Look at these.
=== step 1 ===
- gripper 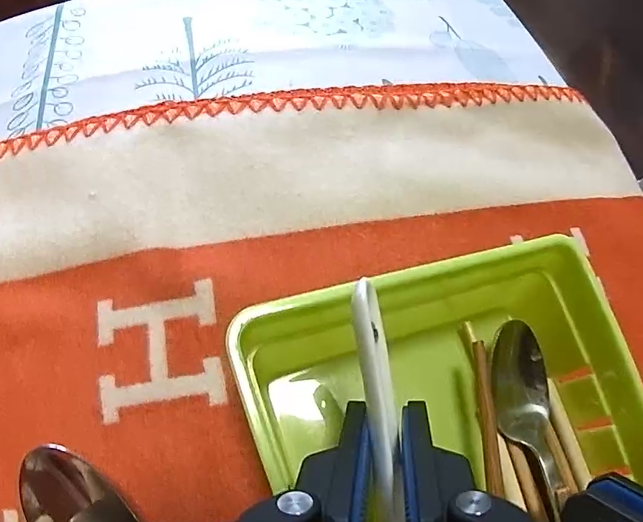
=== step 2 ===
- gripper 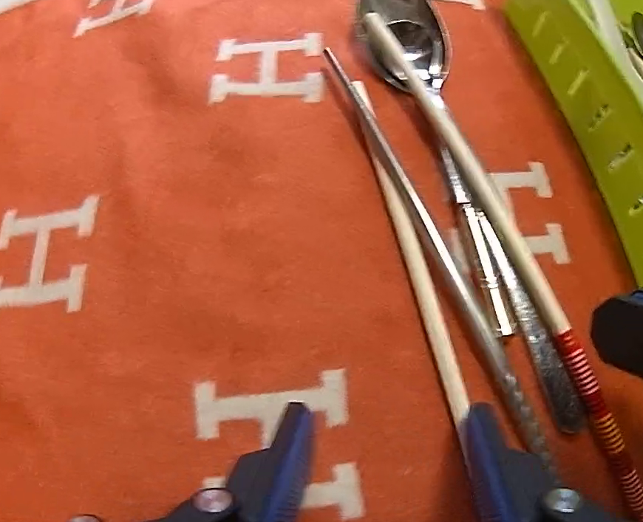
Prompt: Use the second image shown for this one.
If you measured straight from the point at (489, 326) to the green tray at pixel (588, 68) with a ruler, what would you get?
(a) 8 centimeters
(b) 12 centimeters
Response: (b) 12 centimeters

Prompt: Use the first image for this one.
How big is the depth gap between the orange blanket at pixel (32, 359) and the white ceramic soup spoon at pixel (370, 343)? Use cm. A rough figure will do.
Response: 4 centimeters

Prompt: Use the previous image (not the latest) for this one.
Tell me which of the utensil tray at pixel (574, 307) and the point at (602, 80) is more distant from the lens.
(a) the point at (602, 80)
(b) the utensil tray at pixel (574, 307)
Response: (a) the point at (602, 80)

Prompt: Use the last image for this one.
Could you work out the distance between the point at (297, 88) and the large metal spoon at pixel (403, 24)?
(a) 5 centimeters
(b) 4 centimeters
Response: (a) 5 centimeters

